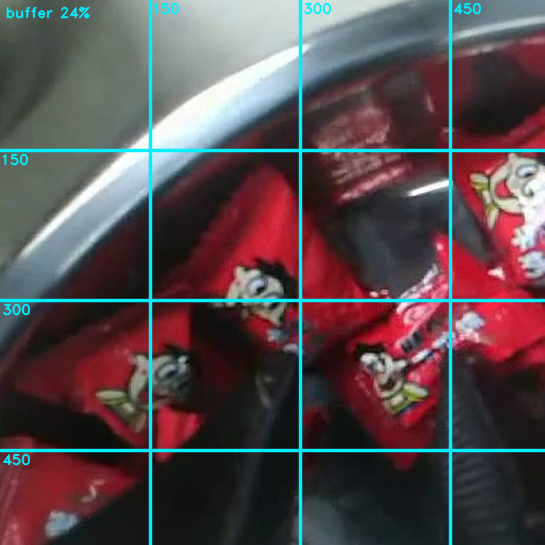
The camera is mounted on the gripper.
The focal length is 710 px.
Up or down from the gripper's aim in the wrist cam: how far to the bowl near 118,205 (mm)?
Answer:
Up: 37 millimeters
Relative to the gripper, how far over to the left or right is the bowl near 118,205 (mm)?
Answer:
Left: 37 millimeters
